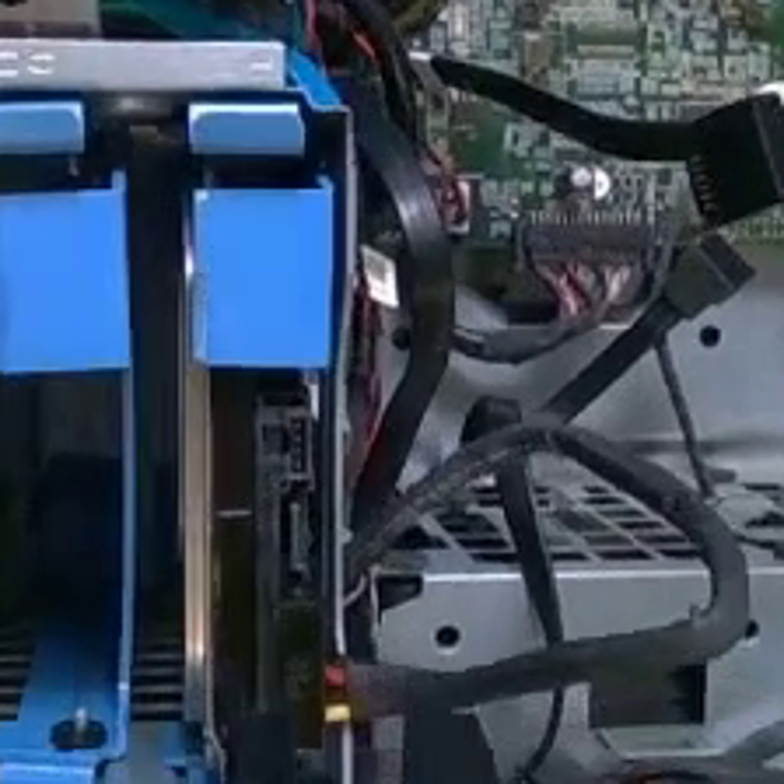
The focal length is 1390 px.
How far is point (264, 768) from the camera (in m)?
0.15
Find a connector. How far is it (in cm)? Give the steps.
Location: (743, 169)
Opposite edges: (725, 105), (760, 212)
Apparent span = √((760 - 725)² + (212 - 105)²) = 113 px
True span ≈ 1.4 cm
Depth = focal length · true span / apparent span = 1390 · 1.4 / 113 = 17.2 cm
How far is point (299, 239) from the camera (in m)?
0.20
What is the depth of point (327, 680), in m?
0.21
